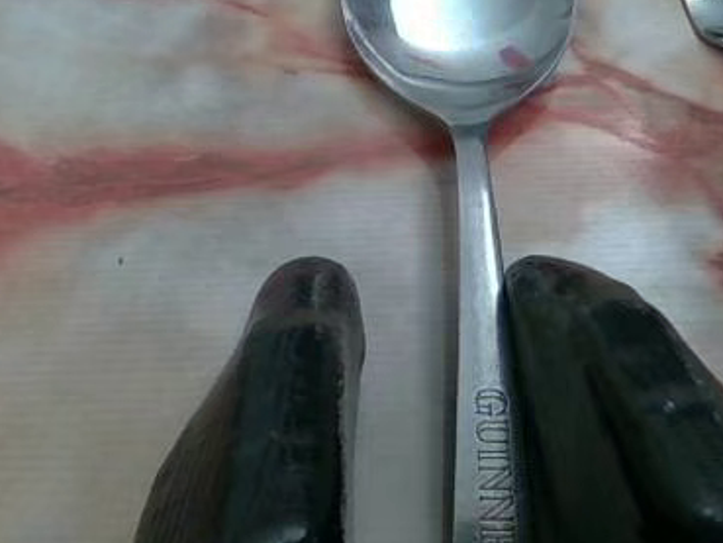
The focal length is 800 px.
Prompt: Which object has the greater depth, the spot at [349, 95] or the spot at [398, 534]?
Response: the spot at [349, 95]

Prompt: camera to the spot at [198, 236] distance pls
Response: 12.1 cm

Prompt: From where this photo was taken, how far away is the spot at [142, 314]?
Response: 11.4 cm

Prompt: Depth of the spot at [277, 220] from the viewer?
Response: 12.2 cm

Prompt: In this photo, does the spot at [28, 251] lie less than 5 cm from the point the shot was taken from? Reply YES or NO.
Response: NO

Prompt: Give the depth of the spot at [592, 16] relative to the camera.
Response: 14.5 cm

